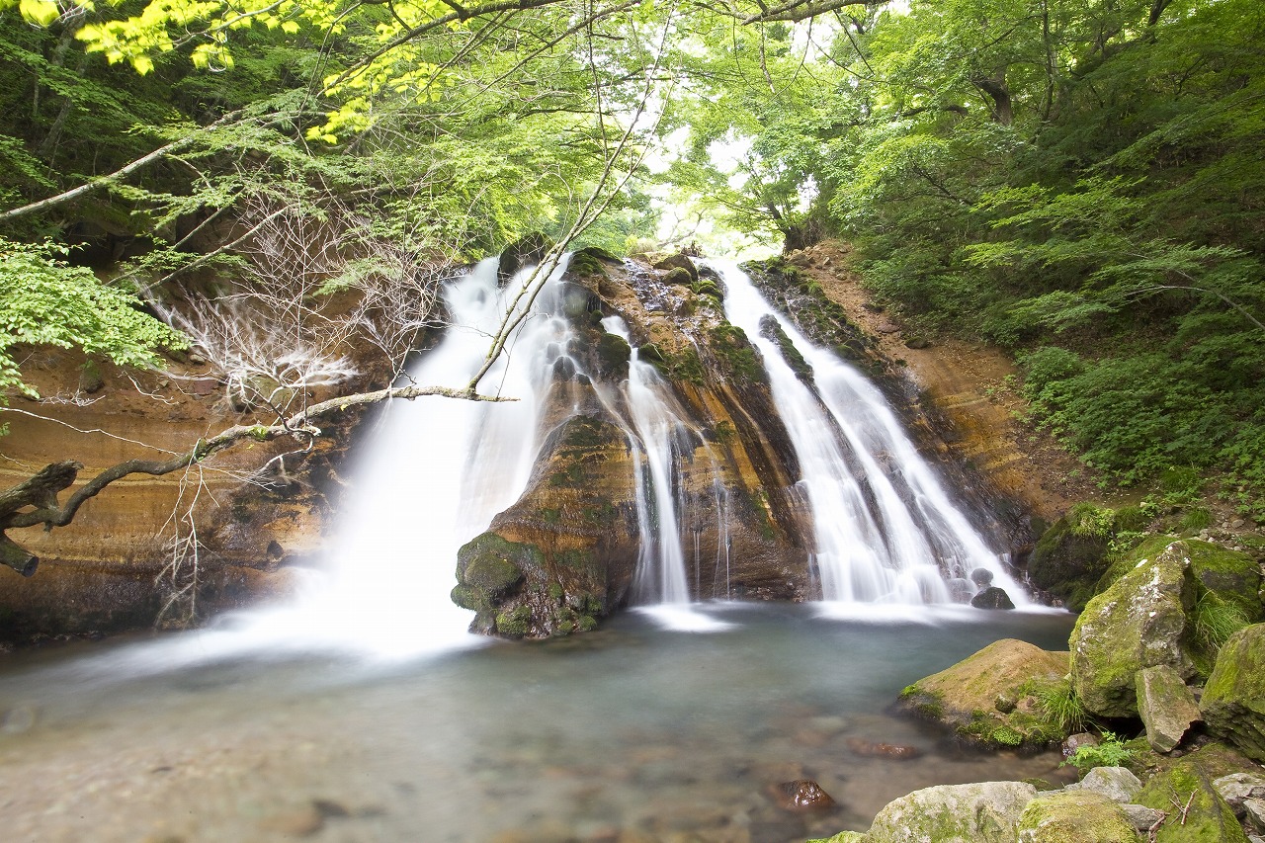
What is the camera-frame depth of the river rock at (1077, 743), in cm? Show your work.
Edge pixels: (1062, 751), (1097, 738)
Actual size across the view ~ 26.7 cm
Apparent size = sqrt((1097 - 1062)**2 + (751 - 738)**2) = 37 px
Focal length ~ 610 px
Depth = focal length * actual size / apparent size = 610 * 26.7 / 37 = 440.2 cm
